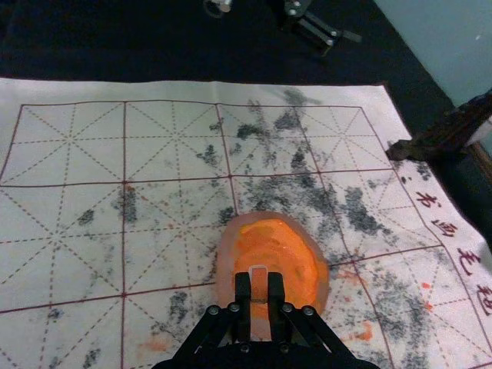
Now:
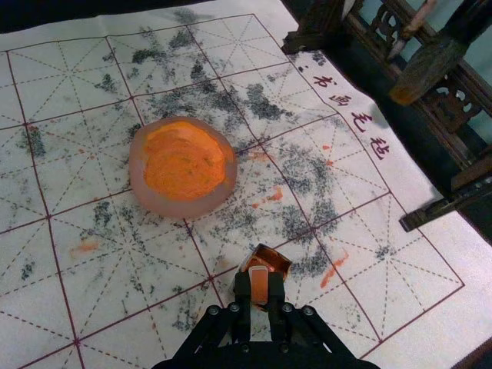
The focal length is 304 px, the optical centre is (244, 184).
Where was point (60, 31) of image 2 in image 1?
[176, 90]
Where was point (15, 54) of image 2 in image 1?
[131, 107]
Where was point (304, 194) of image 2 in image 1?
[396, 340]
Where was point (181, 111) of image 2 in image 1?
[276, 202]
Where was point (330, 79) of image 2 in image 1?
[434, 199]
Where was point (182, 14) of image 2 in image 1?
[291, 95]
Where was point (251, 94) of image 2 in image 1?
[349, 198]
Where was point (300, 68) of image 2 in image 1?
[403, 179]
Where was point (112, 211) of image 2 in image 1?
[188, 306]
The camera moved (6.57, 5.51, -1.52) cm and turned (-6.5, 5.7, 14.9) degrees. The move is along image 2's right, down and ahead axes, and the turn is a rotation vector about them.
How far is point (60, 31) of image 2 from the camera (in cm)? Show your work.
Same point in image 1: (176, 90)
Lens distortion: small
With the camera's turn undone = (176, 90) rotated by (6.5, -5.7, -14.9) degrees = (112, 74)
Parallax in x = 112 - 60 = 52 px
Pixels from centre = 112 - 244 = -132 px
Depth = (focal length * move right - pixels from centre * move ahead) / parallax = (304 * 6.57 - (-132) * (-1.52)) / 52 = (1997.28 - 200.64) / 52 = 1796.64 / 52 = 34.6 cm
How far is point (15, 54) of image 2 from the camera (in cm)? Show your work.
Same point in image 1: (131, 107)
Lens distortion: small
With the camera's turn undone = (131, 107) rotated by (6.5, -5.7, -14.9) degrees = (69, 104)
Parallax in x = 69 - 15 = 54 px
Pixels from centre = 69 - 244 = -175 px
Depth = (focal length * move right - pixels from centre * move ahead) / parallax = (304 * 6.57 - (-175) * (-1.52)) / 54 = (1997.28 - 266) / 54 = 1731.28 / 54 = 32.1 cm
